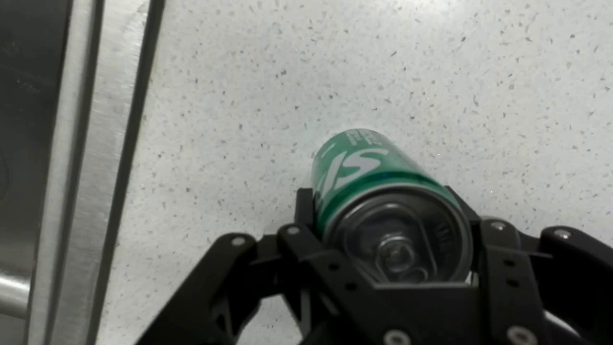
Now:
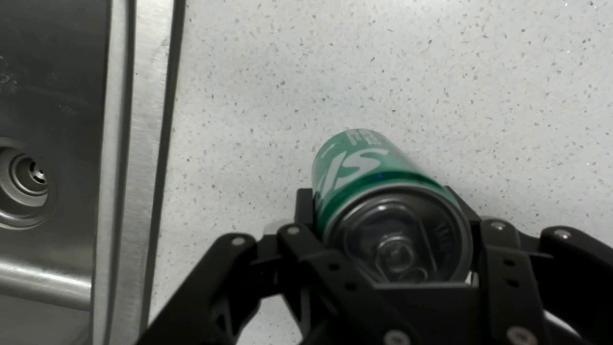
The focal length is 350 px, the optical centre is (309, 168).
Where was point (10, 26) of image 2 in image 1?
out of view
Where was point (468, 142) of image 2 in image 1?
[494, 162]
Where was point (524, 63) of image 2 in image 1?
[569, 75]
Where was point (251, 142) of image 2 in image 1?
[238, 140]
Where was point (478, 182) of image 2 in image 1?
[501, 210]
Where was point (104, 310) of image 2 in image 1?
[42, 328]
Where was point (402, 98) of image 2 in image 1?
[423, 103]
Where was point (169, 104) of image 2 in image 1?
[142, 86]
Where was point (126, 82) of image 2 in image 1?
[89, 53]
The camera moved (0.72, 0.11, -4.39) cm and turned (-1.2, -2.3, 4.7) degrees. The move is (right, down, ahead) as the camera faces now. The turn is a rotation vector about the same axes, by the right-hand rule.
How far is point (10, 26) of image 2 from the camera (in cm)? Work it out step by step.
Match in image 1: out of view, so can't triangulate
Estimated depth ≈ 25.3 cm
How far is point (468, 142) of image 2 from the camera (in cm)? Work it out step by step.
Match in image 1: (494, 162)
Lens distortion: small
Corrected for the turn = (494, 162) rotated by (1.2, 2.3, -4.7) degrees = (511, 138)
Parallax in x = 511 - 468 = 43 px
Pixels from centre = 511 - 309 = 202 px
Depth = (focal length · move right - pixels from centre · move ahead) / parallax = (350 · 0.72 - 202 · (-4.39)) / 43 = (252 - (-886.78)) / 43 = 1138.78 / 43 = 26.5 cm
